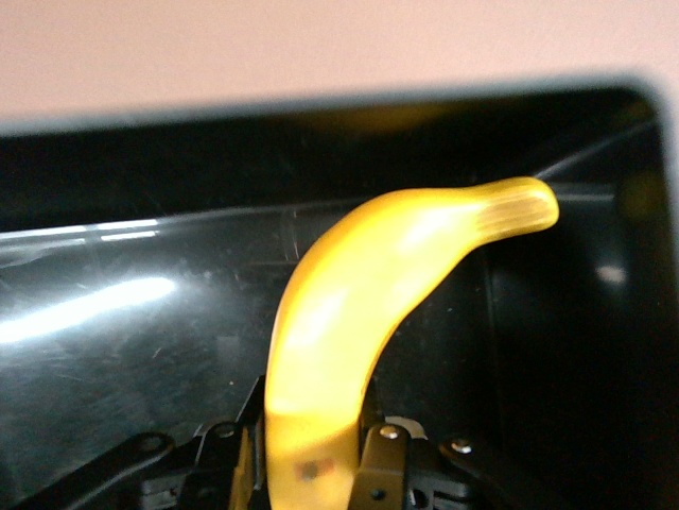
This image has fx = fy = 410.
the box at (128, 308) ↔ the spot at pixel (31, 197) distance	2.6 in
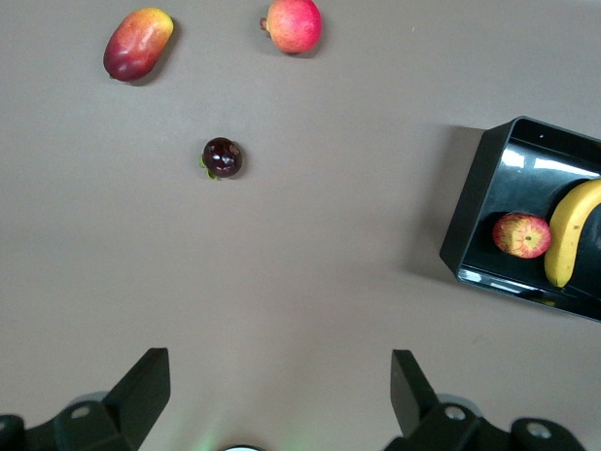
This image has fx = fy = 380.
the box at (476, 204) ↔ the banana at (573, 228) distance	7.0 in
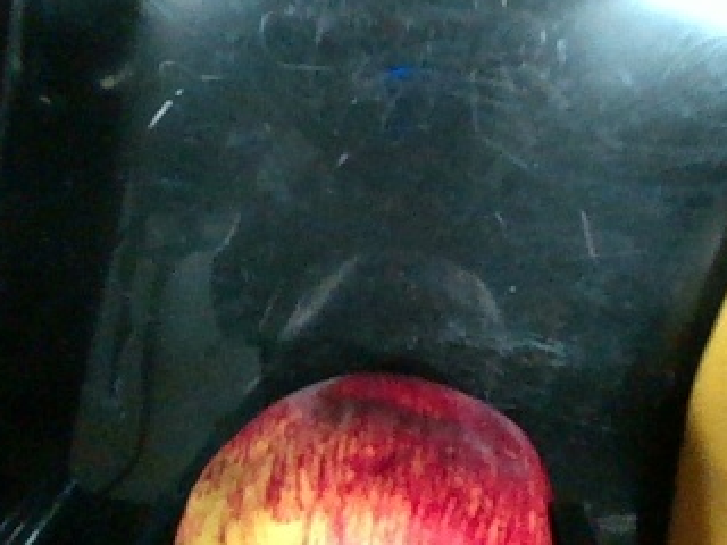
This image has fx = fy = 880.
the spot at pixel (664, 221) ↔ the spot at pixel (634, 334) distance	1.0 in
